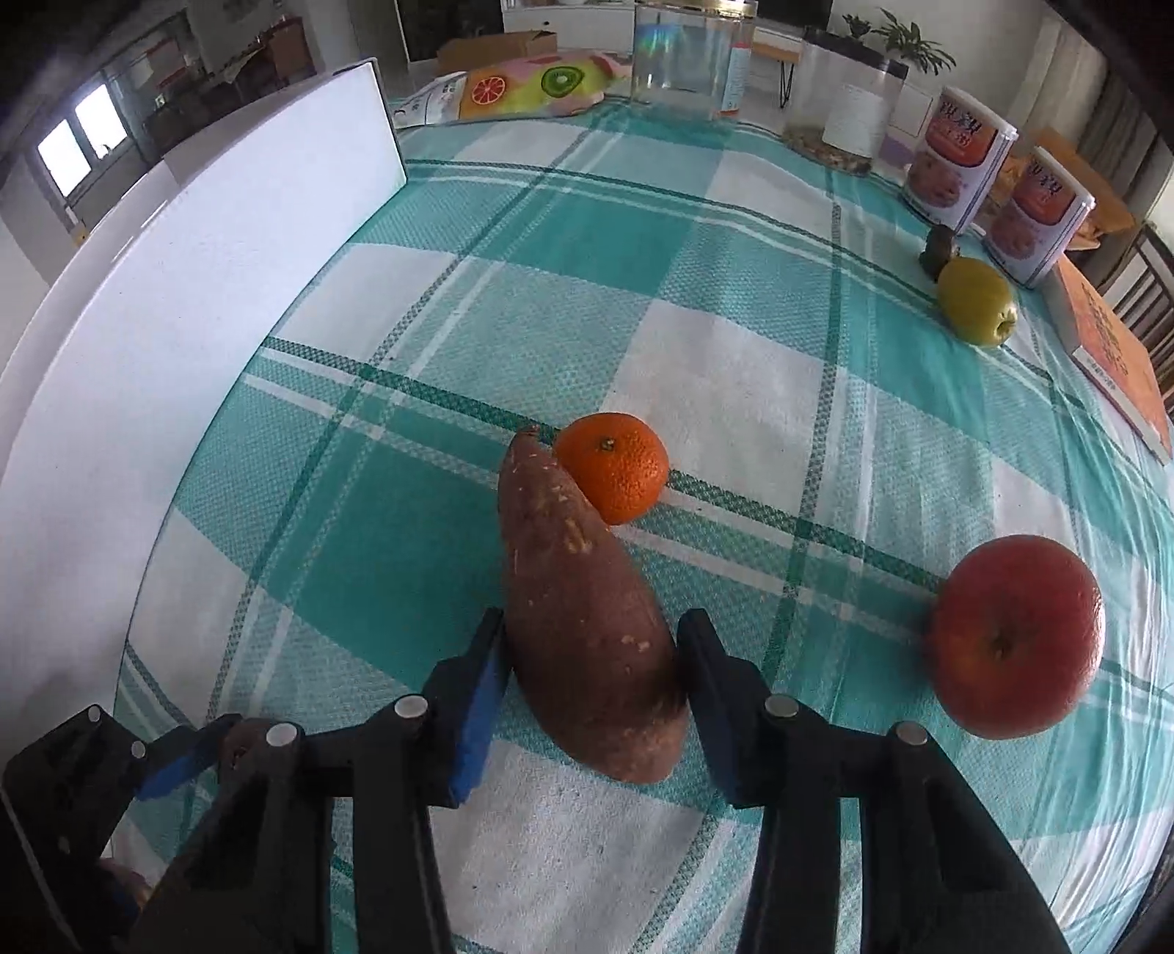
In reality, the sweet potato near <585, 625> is four centimetres wide.
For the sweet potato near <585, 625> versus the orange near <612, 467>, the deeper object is the orange.
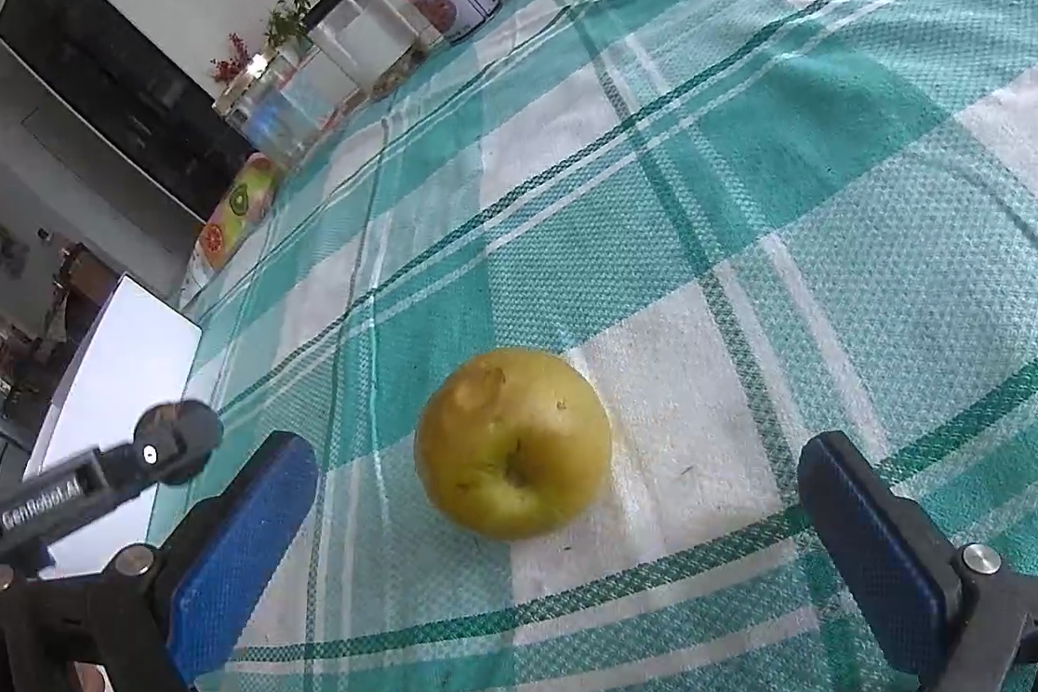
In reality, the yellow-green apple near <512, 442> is five centimetres wide.
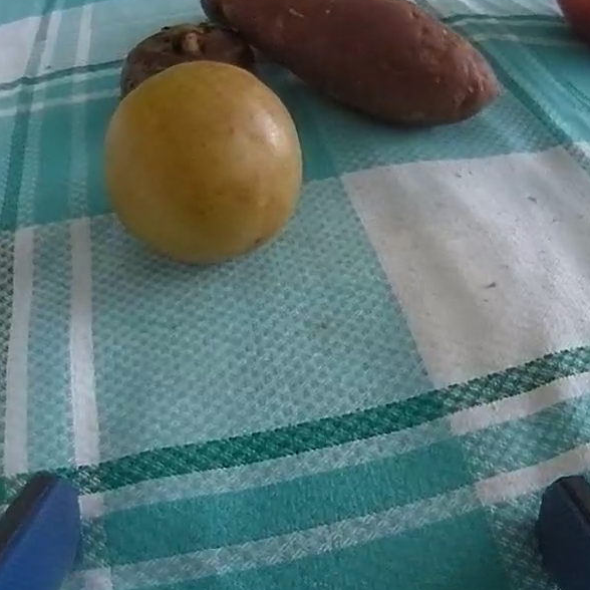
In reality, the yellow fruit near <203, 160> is five centimetres wide.
